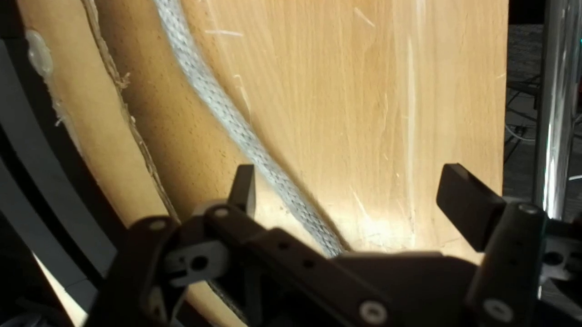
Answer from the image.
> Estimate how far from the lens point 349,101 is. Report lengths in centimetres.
25.9 centimetres
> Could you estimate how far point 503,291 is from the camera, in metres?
0.072 metres
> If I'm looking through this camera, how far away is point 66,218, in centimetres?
23.3 centimetres
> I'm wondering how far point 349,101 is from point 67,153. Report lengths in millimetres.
202 millimetres
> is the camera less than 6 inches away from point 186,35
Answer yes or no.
no
